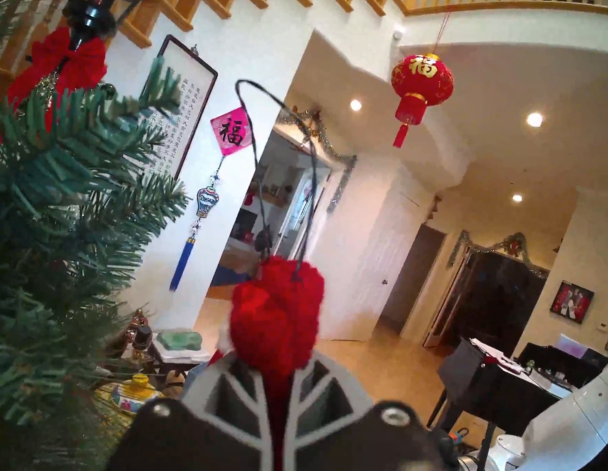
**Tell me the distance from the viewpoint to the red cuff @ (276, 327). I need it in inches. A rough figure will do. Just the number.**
4

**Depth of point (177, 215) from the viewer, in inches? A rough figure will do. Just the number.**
9

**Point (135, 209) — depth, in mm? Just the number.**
208

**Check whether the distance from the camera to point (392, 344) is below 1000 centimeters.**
yes

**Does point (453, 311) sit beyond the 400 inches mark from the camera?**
no

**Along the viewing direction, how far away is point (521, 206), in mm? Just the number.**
4581

